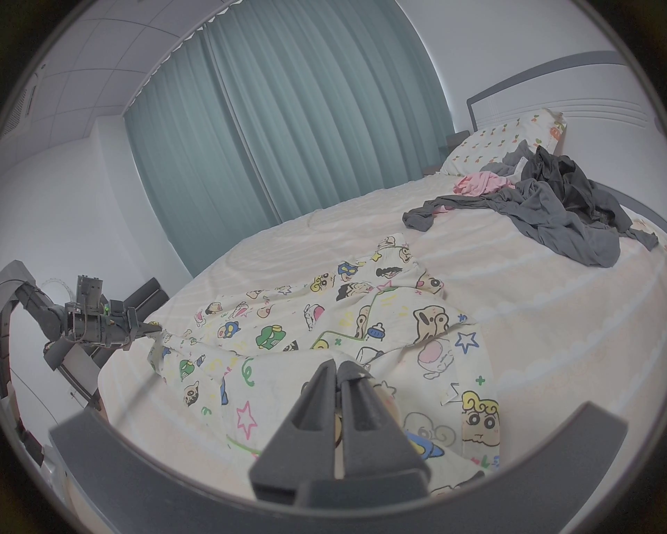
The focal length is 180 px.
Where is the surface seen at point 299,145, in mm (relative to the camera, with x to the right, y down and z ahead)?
(-278, -995, 1276)

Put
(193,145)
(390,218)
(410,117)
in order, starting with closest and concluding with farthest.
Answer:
(390,218) < (410,117) < (193,145)

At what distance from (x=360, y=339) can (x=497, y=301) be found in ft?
0.553

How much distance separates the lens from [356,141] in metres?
1.231

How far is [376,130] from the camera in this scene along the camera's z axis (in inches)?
46.11

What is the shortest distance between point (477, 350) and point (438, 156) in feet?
5.552

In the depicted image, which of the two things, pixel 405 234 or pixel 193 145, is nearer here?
pixel 405 234

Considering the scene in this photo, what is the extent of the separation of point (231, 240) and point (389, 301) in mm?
1977

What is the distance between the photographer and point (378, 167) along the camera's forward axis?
1.316m

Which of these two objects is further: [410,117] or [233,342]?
[410,117]

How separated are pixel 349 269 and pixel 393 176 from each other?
135.7 cm

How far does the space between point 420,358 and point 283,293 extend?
248mm

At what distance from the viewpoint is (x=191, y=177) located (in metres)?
1.445

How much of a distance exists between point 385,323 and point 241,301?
0.309m

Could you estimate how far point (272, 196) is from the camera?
150.9 centimetres

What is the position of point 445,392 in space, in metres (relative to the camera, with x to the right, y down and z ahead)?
(0.092, 0.102, 0.114)

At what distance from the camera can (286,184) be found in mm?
1449

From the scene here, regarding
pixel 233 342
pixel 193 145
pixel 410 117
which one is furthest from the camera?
pixel 193 145

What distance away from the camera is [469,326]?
15.7 centimetres

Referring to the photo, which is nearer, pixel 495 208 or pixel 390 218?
pixel 495 208

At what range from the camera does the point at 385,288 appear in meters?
0.212

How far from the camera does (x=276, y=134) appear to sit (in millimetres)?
1240

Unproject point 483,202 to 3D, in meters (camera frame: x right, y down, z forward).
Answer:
(0.392, -0.170, 0.370)
